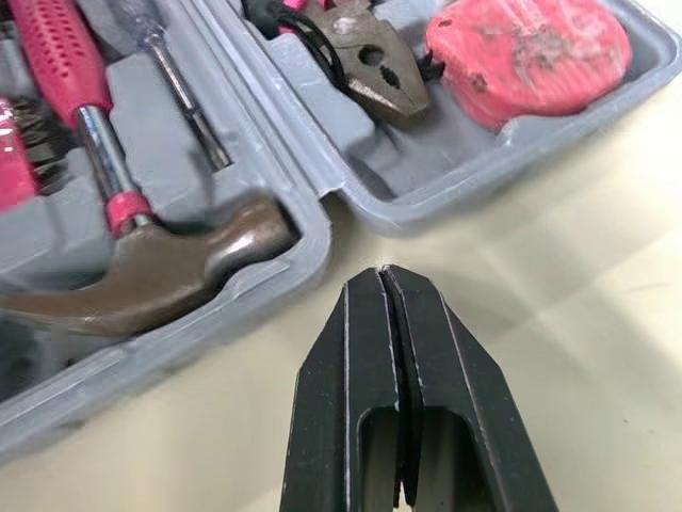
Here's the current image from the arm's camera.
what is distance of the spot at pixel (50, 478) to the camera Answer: 10.6 centimeters or so.
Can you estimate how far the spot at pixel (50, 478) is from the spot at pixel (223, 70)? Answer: They're about 12.7 centimeters apart.
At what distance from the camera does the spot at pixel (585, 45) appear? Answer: Its depth is about 13.1 centimeters.
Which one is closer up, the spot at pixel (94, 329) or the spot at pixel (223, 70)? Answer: The spot at pixel (94, 329) is in front.
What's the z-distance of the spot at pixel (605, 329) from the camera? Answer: About 11.5 centimeters.
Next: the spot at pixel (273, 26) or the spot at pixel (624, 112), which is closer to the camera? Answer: That's the spot at pixel (624, 112).
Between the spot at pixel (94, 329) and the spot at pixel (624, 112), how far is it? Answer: That's roughly 15.6 centimeters.
